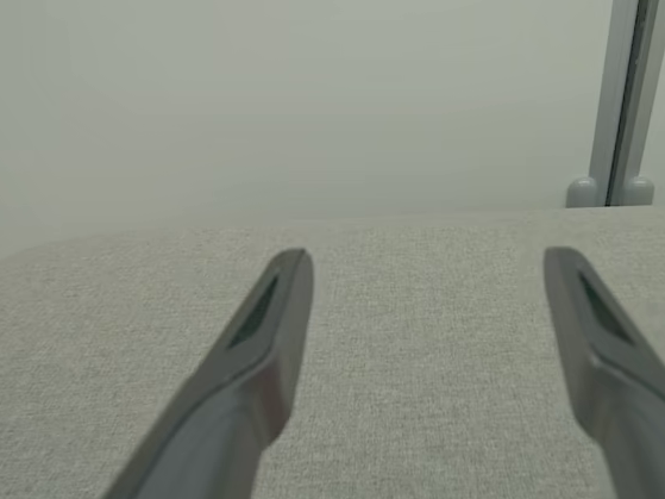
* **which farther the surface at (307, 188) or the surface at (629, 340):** The surface at (307, 188)
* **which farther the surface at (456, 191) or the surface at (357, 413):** The surface at (456, 191)
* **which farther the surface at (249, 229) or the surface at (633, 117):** The surface at (633, 117)
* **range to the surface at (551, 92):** 667 millimetres
